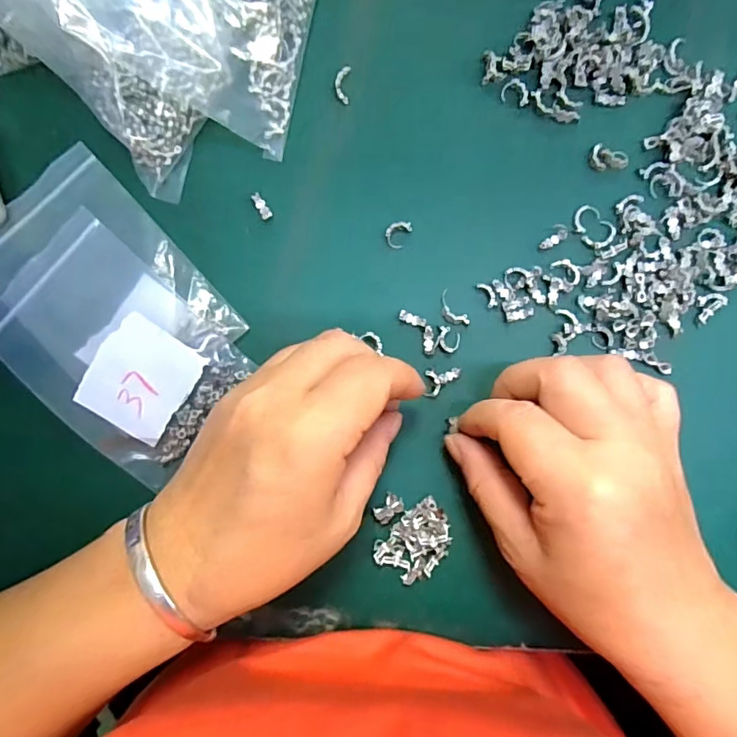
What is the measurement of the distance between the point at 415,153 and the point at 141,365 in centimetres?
16.7

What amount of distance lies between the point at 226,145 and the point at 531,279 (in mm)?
164

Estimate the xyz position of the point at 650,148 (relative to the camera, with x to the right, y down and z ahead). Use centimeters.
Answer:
(13.8, -10.8, 25.5)

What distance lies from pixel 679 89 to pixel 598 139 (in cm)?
4.6

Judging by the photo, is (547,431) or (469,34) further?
(469,34)

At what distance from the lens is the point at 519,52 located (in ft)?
0.83

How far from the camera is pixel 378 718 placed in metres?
0.18

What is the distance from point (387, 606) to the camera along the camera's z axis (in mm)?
253

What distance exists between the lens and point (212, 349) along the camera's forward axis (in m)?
0.25

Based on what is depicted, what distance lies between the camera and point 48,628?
18.5 cm

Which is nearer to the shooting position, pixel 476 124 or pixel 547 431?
pixel 547 431

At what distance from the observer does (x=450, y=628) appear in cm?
25.1

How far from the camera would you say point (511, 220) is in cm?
25.6

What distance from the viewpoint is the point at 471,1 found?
0.25 meters

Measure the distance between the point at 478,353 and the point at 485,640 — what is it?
137 mm

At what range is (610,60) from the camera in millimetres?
250

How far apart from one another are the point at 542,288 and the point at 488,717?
7.21 inches

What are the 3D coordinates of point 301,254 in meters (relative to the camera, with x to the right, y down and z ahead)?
(-0.033, -0.056, 0.255)

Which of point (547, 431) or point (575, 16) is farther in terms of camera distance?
point (575, 16)

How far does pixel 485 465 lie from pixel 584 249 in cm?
11.8

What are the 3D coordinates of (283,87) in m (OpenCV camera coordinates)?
(-0.041, -0.135, 0.250)
